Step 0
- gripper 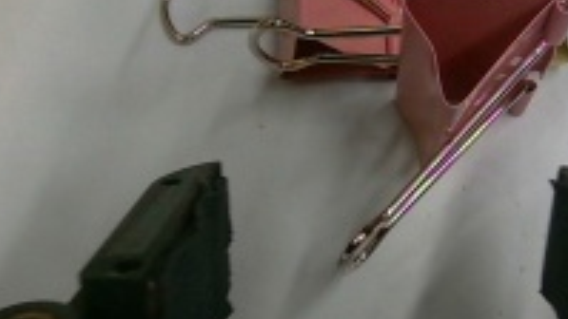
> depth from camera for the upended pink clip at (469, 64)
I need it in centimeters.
10.1
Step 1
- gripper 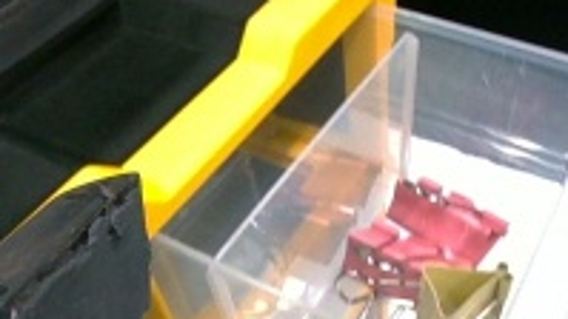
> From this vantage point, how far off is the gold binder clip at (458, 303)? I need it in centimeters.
18.8
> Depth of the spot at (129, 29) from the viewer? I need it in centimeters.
20.4
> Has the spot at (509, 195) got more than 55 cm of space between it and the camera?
Nope
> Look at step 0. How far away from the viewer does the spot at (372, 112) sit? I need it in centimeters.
13.4
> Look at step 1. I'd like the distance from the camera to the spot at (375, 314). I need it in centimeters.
21.5
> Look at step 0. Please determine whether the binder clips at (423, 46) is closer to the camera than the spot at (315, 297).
Yep
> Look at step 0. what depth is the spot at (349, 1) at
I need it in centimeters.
12.6
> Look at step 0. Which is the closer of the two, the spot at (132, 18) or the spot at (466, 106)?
spot at (466, 106)
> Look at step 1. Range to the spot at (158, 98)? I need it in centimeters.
17.6
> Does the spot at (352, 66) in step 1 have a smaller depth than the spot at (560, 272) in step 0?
Nope
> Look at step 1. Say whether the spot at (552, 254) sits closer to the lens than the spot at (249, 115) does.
Yep
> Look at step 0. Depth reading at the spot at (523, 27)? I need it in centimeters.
9.5
